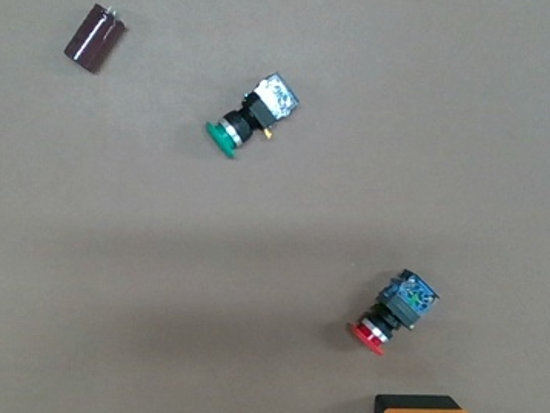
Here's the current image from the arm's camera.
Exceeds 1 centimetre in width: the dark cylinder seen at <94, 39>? Yes
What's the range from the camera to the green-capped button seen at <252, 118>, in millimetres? 512 millimetres
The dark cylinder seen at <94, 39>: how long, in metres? 0.051 metres
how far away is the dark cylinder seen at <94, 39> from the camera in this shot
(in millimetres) 500 millimetres
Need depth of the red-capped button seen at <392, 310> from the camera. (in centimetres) 53.4 centimetres
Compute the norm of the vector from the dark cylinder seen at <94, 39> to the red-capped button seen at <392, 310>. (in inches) 13.9 inches
